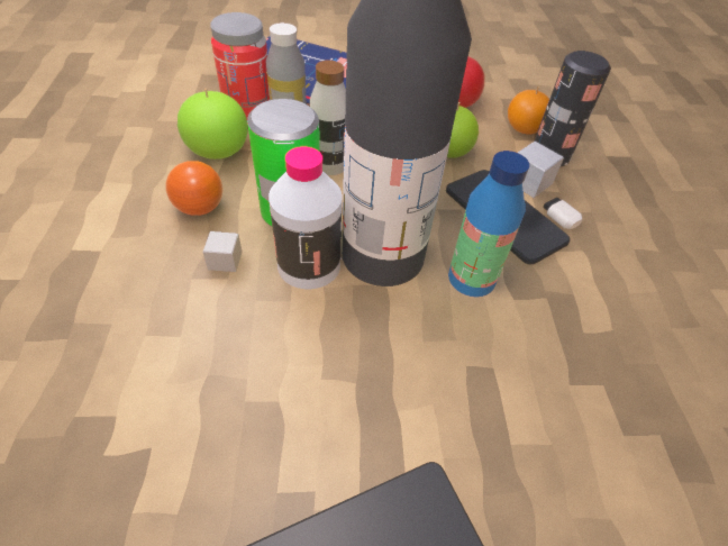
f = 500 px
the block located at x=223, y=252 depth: 480 mm
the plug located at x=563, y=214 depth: 561 mm
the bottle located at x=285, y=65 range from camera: 587 mm
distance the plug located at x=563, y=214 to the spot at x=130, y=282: 464 mm
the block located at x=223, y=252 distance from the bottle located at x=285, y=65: 251 mm
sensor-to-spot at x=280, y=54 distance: 581 mm
